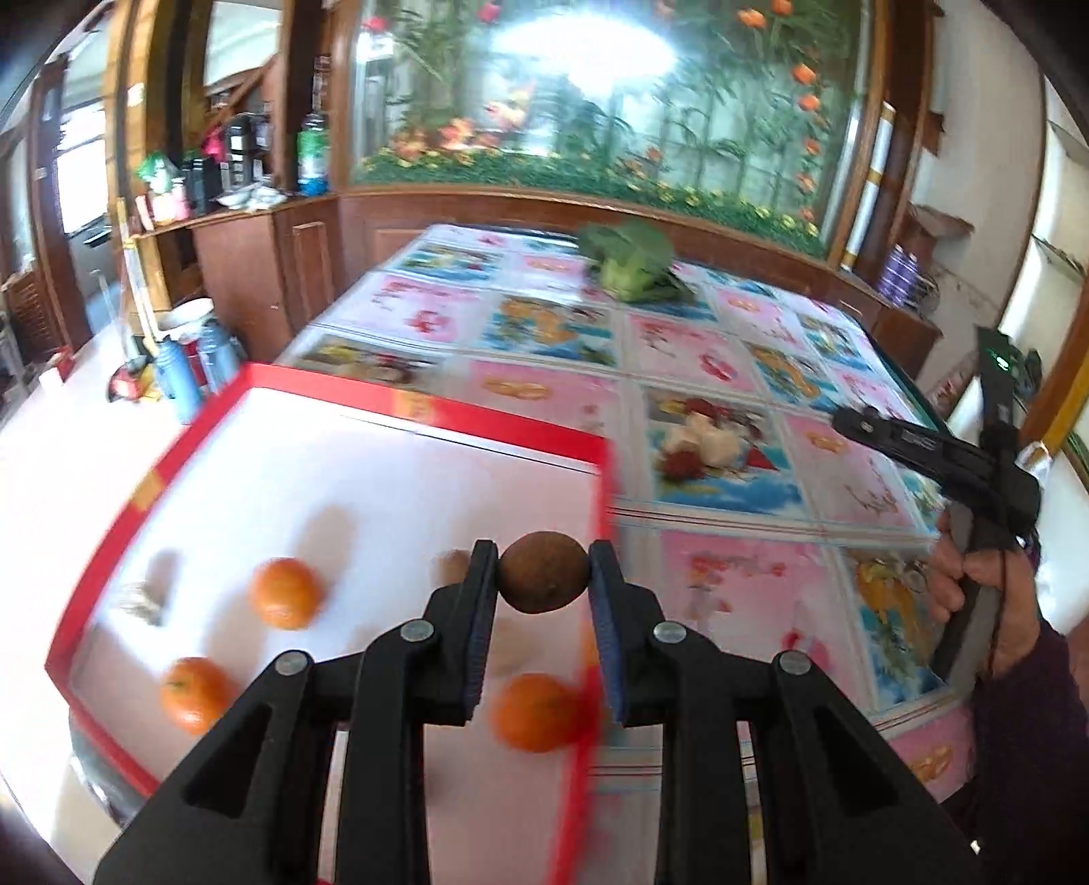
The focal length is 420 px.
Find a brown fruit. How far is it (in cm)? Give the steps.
Location: (542, 574)
Opposite edges: (544, 531), (544, 613)
Size in the image = 613 − 531 = 82 px
Physical size ≈ 2.2 cm
Depth = focal length × physical size / size in the image = 420 × 2.2 / 82 = 11.3 cm
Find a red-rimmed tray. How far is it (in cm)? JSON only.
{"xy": [435, 406], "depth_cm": 24.2}
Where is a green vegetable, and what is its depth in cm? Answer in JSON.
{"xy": [629, 262], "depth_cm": 43.1}
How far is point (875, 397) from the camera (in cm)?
40.8
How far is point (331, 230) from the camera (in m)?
1.133
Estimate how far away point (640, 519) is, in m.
0.235
